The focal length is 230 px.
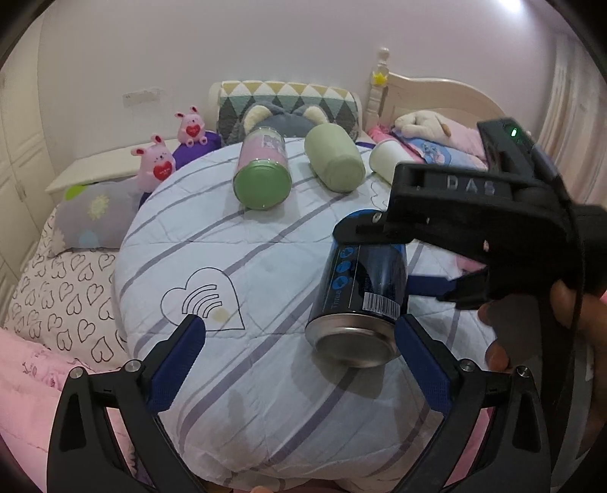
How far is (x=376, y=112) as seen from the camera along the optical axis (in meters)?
1.086

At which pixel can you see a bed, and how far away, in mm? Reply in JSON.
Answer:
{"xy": [266, 266], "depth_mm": 202}

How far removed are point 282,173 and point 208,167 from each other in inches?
6.31

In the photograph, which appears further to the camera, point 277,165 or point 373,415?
point 277,165

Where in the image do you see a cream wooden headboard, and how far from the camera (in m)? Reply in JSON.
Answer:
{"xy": [429, 95], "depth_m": 1.005}

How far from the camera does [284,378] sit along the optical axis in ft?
0.443

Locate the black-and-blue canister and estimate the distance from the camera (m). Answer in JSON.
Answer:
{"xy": [359, 300], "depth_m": 0.117}

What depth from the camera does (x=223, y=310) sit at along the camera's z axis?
165 mm

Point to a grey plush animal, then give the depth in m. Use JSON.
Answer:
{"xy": [285, 116], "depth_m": 0.835}

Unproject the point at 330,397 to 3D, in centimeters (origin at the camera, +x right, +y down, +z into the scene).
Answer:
(2.0, 9.5, 12.7)

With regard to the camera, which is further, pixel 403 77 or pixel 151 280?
pixel 403 77

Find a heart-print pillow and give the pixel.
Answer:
[65, 303]

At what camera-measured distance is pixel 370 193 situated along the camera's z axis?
32.6cm

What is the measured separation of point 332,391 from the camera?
0.130 meters

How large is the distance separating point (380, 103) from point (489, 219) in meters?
1.325

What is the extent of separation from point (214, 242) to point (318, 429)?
0.595ft

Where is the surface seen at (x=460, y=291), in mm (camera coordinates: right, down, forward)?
(121, 31, 143)

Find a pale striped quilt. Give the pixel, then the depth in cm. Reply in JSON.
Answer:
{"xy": [247, 398], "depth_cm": 12.2}

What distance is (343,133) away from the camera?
1.056ft

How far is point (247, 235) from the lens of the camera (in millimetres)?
229

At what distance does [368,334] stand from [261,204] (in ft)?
0.630

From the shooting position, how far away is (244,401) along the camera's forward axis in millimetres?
120

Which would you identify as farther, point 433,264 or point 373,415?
point 433,264
